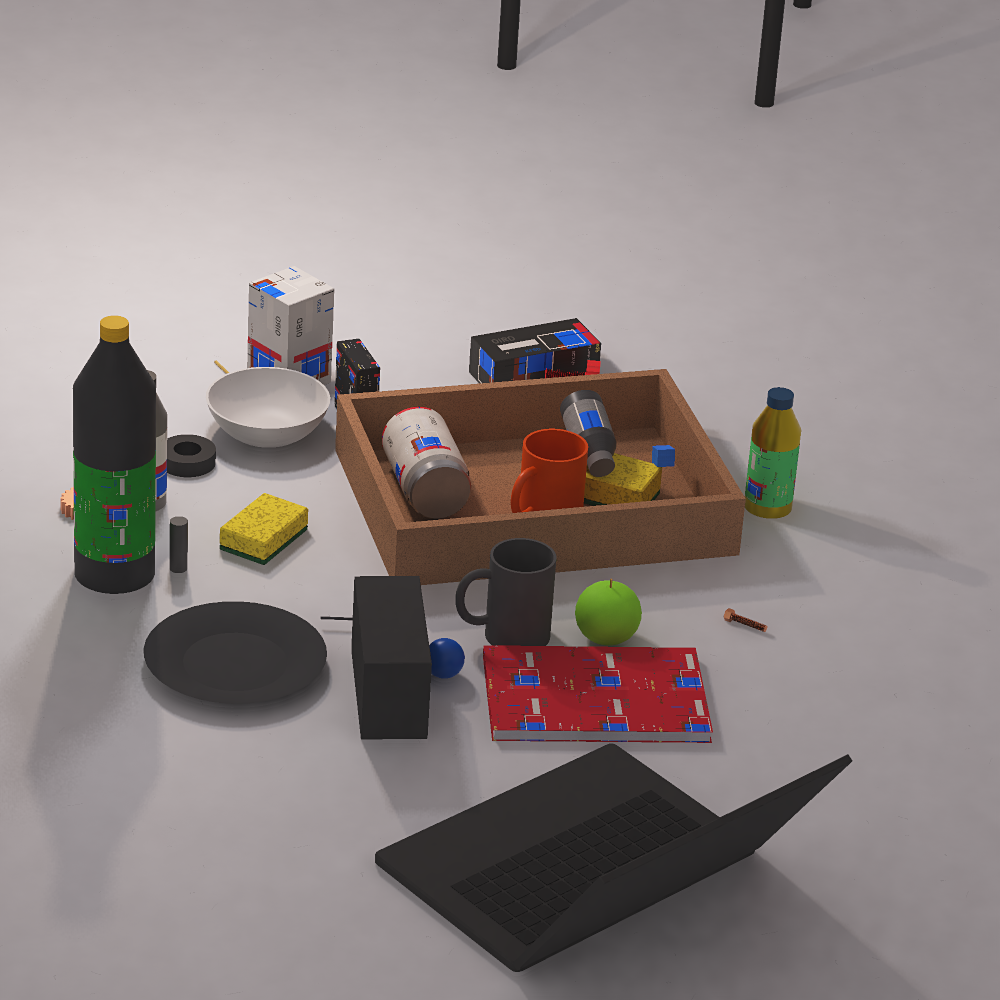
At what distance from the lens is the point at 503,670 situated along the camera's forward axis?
3.567 meters

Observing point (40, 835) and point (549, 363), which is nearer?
point (40, 835)

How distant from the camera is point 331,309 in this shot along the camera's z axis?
4.046 metres

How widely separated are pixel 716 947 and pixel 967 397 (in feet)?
3.794

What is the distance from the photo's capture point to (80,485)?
3.622 metres

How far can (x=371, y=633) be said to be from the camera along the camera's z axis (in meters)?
3.467

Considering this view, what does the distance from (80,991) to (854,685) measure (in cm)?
94.7

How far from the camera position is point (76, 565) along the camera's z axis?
3686 millimetres

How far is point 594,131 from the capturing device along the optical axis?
4.757 meters

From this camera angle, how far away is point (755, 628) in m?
3.683

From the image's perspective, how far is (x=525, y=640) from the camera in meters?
3.614

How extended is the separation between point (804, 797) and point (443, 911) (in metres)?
0.360

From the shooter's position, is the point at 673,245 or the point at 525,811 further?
the point at 673,245

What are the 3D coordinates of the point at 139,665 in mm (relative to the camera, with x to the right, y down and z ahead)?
(-379, 174, 3561)

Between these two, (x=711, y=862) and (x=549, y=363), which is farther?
(x=549, y=363)

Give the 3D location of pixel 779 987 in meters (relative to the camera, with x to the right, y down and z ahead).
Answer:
(0.261, 0.456, 3.168)

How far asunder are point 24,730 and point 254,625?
11.77 inches
